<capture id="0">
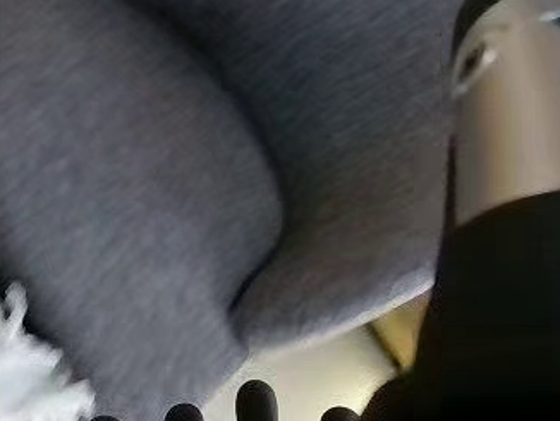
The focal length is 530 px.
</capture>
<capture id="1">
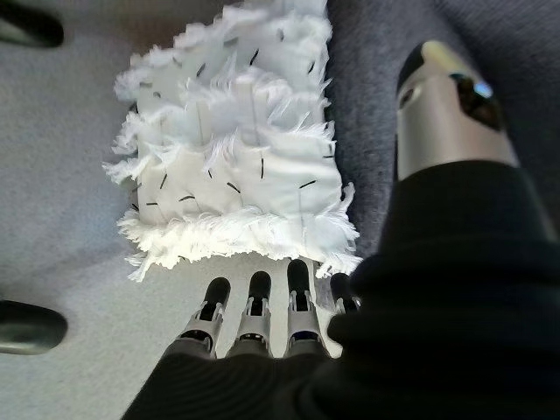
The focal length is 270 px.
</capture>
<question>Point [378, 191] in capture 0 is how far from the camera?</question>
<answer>74.5 centimeters or so.</answer>
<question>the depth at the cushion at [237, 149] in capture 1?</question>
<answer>Approximately 34.0 centimeters.</answer>
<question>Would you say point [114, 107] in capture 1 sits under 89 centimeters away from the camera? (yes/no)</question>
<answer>yes</answer>
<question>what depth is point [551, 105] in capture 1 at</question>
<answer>Looks like 62.0 centimeters.</answer>
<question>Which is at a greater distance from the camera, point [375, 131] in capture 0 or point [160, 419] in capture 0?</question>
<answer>Point [375, 131] in capture 0 is more distant.</answer>
